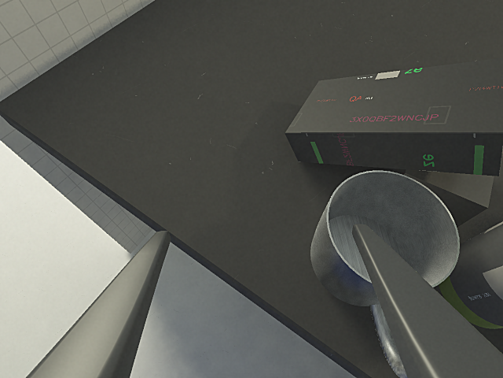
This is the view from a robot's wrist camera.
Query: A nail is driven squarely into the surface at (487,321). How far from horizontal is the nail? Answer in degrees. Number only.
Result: 0
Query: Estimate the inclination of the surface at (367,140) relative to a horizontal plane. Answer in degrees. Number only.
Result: 90
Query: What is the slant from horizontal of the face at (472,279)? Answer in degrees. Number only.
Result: 90
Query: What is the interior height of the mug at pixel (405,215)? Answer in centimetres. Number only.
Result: 6.1
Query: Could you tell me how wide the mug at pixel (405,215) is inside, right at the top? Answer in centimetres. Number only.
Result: 7.2
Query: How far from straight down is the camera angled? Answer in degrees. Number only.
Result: 29
